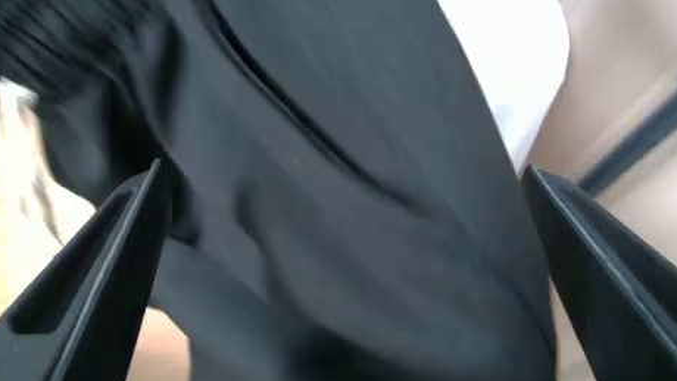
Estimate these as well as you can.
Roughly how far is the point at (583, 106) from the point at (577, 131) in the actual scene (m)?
About 0.034 m.

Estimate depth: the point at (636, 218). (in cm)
About 55.7 cm.

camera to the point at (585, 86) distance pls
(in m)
About 0.594 m.

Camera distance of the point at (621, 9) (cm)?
About 53.7 cm.

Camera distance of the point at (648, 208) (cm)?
About 54.3 cm.

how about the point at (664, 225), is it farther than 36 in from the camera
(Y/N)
N.

